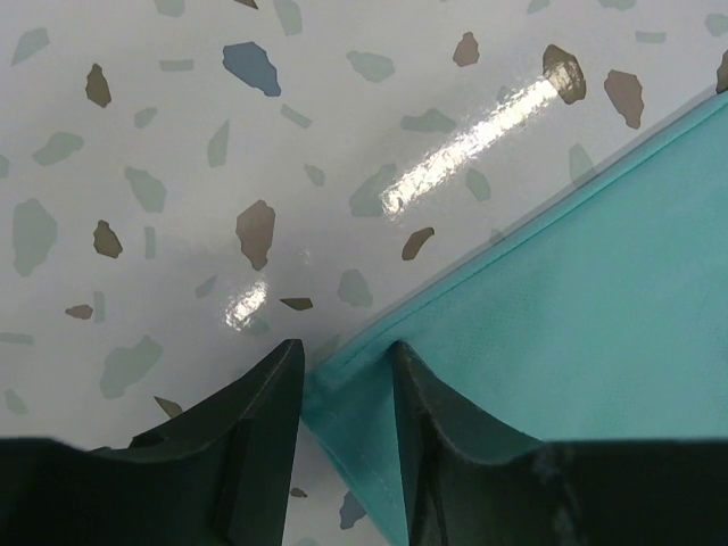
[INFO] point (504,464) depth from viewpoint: 0.042 m.
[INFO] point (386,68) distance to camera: 0.145 m.
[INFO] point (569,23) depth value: 0.146 m.
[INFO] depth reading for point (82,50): 0.139 m.
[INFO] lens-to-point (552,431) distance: 0.161 m.
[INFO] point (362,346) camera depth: 0.153 m.
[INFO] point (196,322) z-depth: 0.149 m.
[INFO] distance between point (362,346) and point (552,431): 0.077 m.
